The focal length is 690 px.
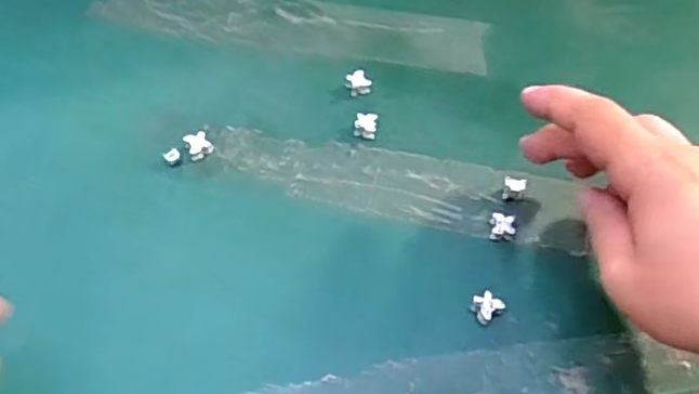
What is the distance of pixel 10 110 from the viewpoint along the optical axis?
0.361m

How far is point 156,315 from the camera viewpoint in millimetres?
302

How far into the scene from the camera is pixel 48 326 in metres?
0.298

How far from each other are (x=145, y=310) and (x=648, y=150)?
21.7 centimetres

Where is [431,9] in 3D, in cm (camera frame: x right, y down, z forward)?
(5.0, -11.5, 42.2)

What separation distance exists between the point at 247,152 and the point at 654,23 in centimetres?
26.7

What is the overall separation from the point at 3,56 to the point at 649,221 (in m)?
0.339

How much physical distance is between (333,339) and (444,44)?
7.61 inches

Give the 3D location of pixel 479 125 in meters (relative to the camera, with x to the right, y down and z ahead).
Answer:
(0.071, -0.039, 0.374)

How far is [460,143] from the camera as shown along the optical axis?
1.205 feet

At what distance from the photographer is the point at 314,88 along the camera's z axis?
380mm

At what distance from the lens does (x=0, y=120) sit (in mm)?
357

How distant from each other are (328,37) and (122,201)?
6.03 inches

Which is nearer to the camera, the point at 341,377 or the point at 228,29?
the point at 341,377

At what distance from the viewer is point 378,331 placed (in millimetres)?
305

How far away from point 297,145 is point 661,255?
0.185 meters

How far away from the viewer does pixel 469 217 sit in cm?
34.0

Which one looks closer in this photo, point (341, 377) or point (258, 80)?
point (341, 377)

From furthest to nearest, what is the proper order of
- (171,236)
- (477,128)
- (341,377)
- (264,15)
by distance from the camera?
(264,15), (477,128), (171,236), (341,377)

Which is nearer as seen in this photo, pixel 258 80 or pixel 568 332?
pixel 568 332

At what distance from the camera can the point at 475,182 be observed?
1.152 ft

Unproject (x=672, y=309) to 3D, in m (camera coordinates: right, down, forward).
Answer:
(0.116, 0.040, 0.249)

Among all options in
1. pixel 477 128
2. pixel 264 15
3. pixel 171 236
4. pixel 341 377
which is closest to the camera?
pixel 341 377
